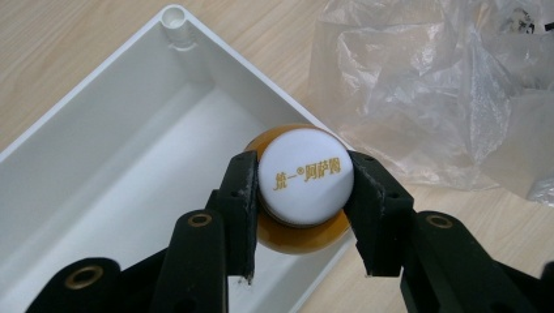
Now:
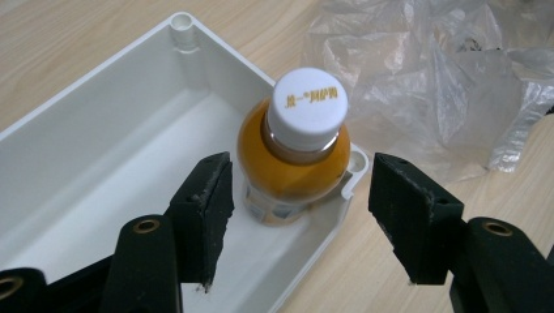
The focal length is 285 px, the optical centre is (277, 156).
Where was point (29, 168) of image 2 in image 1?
[32, 185]
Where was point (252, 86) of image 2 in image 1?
[257, 89]
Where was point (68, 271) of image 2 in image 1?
hidden
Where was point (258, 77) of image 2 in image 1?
[262, 82]
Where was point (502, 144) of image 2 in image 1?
[550, 176]
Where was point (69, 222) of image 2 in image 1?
[82, 229]
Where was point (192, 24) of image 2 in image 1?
[186, 19]
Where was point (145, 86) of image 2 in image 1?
[142, 89]
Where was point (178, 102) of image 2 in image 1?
[180, 99]
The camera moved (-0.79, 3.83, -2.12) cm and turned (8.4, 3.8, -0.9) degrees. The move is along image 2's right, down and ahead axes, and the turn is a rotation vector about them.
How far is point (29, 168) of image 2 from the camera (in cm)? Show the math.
Same point in image 1: (32, 185)
Lens distortion: small
Without the rotation = (32, 185) rotated by (-8.4, -3.8, 0.9) degrees = (-11, 227)
Disparity in y = 227 - 168 = 59 px
Pixels from centre = 227 - 156 = 71 px
Depth = (focal length × move down - pixels from centre × move ahead) / disparity = (285 × 3.83 - 71 × (-2.12)) / 59 = (1091.55 - (-150.52)) / 59 = 1242.07 / 59 = 21.1 cm
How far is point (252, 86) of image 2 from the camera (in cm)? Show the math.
Same point in image 1: (257, 89)
Lens distortion: small
Without the rotation = (257, 89) rotated by (-8.4, -3.8, 0.9) degrees = (239, 131)
Disparity in y = 131 - 86 = 45 px
Pixels from centre = 131 - 156 = -25 px
Depth = (focal length × move down - pixels from centre × move ahead) / disparity = (285 × 3.83 - (-25) × (-2.12)) / 45 = (1091.55 - 53) / 45 = 1038.55 / 45 = 23.1 cm
